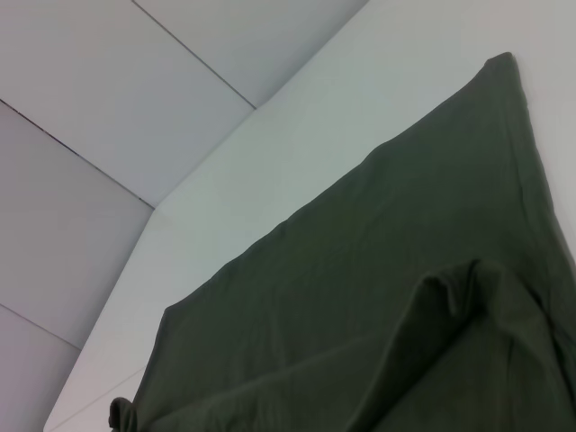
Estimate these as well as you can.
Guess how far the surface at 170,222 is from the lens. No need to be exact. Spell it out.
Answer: one hundred ten centimetres
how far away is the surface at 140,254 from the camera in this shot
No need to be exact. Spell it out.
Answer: one hundred fourteen centimetres
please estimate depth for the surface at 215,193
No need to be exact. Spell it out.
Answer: ninety-five centimetres
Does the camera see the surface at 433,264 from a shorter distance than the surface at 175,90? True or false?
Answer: true
